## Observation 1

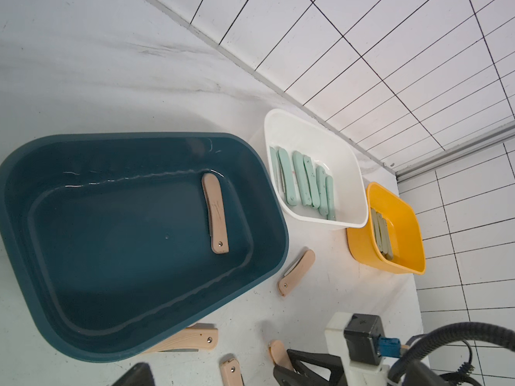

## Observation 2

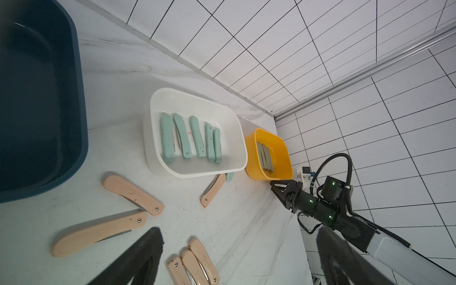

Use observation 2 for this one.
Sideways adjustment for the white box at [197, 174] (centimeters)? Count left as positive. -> 6.9
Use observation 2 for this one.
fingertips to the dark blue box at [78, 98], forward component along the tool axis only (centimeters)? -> 13.3
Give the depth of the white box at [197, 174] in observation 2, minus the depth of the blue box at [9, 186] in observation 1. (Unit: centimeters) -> 12.1
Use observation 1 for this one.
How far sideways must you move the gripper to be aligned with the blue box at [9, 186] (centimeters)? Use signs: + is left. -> 17.3
